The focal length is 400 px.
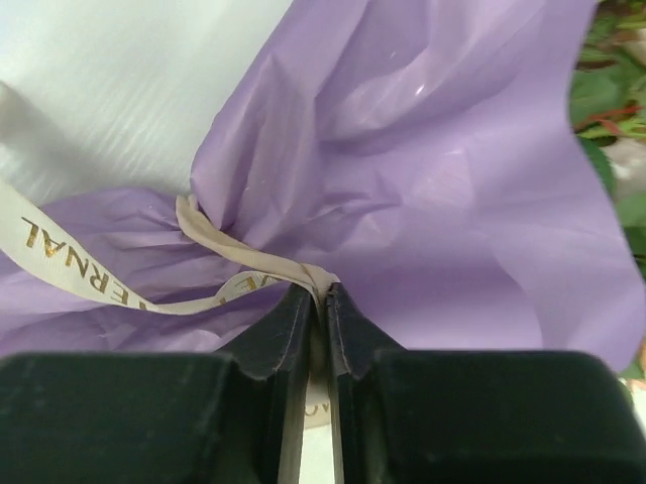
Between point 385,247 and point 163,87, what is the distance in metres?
0.134

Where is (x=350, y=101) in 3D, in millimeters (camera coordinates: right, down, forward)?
(11, -58, 163)

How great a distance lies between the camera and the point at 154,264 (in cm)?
16.2

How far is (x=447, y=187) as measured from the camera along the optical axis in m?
0.175

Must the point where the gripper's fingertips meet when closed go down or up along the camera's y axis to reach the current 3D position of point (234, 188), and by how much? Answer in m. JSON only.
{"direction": "up", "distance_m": 0.040}

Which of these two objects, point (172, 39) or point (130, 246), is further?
point (172, 39)

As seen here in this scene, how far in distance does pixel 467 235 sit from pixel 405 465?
0.160m

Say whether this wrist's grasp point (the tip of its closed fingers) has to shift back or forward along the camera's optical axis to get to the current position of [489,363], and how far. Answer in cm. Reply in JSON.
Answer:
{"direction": "back", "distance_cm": 11.6}

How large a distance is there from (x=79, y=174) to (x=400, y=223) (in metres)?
0.158

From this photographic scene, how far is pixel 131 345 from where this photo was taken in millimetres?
158

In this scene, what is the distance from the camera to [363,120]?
0.542 ft

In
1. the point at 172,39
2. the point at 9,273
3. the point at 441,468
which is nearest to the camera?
the point at 441,468

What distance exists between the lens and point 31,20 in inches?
7.04

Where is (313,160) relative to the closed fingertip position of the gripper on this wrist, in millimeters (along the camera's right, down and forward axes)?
(-2, -51, 14)

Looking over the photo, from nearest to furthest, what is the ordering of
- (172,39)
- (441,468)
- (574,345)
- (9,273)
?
(441,468) < (9,273) < (574,345) < (172,39)

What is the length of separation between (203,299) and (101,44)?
0.441 feet

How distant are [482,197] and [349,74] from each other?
80 mm

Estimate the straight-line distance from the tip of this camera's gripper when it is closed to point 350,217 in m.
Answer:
0.039

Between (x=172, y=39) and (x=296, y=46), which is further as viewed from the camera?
(x=172, y=39)

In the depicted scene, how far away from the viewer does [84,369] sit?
0.033m

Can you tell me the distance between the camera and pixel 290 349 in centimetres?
8.3

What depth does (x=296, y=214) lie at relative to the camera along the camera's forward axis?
0.166 metres

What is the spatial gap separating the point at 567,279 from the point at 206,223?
15.9cm

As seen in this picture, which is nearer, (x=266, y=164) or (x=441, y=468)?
(x=441, y=468)

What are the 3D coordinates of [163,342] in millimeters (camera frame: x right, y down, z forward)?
(-65, 40, 157)

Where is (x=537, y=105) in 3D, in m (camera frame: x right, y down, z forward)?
(0.095, -0.061, 0.174)

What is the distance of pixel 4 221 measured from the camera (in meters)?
0.127
